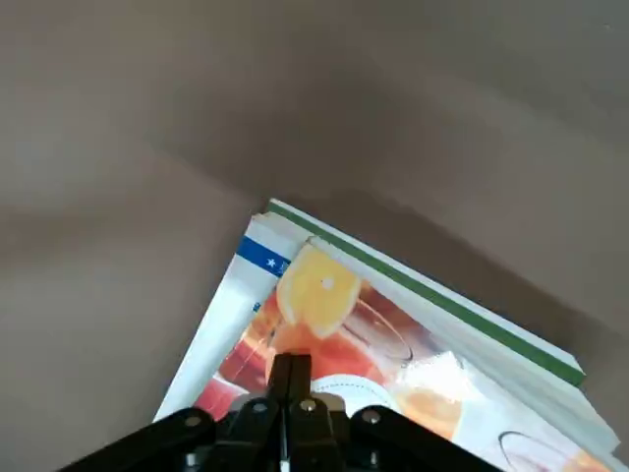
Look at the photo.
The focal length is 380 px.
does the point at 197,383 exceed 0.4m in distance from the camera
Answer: no
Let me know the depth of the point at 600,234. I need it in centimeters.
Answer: 17.7cm
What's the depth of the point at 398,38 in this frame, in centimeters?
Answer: 18.0cm
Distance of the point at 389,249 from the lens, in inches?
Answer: 7.8in
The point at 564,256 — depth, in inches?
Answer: 7.1in
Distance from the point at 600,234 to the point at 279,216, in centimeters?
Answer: 15.2cm
